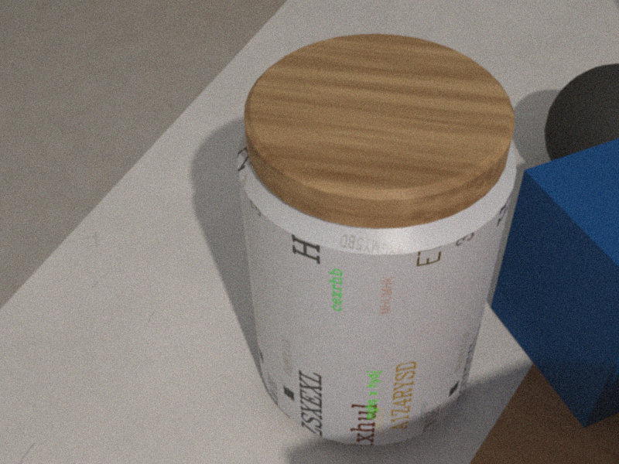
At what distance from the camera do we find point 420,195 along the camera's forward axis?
0.674 ft

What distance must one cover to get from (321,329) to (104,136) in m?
1.552

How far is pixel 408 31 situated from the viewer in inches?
20.20

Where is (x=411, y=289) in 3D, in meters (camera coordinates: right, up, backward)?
(0.031, -0.017, -0.228)

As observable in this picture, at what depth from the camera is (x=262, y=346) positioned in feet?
0.961

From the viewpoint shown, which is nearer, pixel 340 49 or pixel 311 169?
pixel 311 169

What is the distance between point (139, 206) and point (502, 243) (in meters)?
0.187

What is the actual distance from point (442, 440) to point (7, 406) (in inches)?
7.08

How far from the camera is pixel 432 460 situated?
296mm

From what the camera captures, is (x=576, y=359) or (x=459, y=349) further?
(x=576, y=359)

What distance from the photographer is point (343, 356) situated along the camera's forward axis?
254mm

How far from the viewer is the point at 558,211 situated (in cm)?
27.4

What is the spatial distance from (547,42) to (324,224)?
0.344 m

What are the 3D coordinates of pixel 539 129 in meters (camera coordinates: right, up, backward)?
(0.133, 0.059, -0.437)

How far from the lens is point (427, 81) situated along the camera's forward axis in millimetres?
239

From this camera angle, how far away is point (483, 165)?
212 mm
